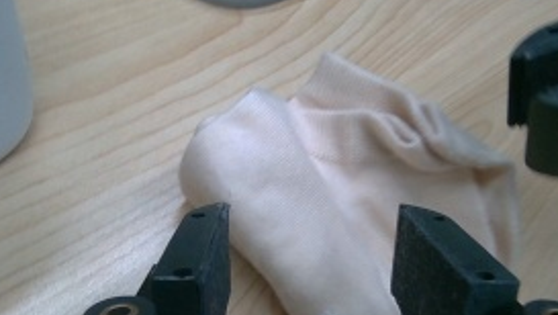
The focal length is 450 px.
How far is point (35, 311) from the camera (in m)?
0.126
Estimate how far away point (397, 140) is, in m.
0.125
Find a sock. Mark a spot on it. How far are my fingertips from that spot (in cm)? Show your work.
Where the fingertips would meet: pixel (307, 244), depth ≈ 11.4 cm
Sock: pixel (317, 185), depth ≈ 12.0 cm
Forward = object depth - fingertip depth = 12.0 - 11.4 = 0.6 cm
Right of the fingertips ≈ 0.3 cm
Down from the fingertips ≈ -1.6 cm
Straight-line distance = sqrt(forward^2 + right^2 + down^2) = sqrt(0.6^2 + 0.3^2 + (-1.6)^2) = 1.7 cm
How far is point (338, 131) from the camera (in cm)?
13.7
